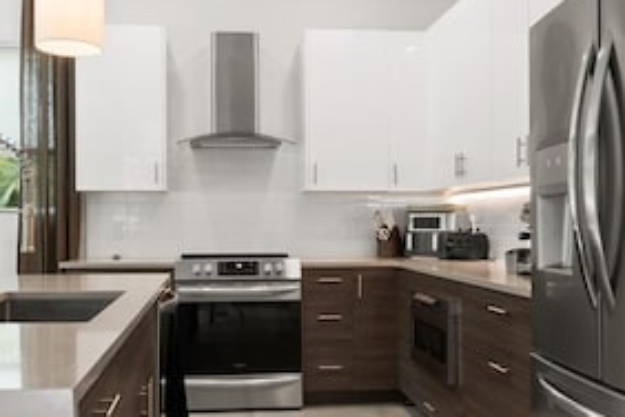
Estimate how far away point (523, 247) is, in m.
3.295
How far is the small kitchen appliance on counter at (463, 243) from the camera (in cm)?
429.7
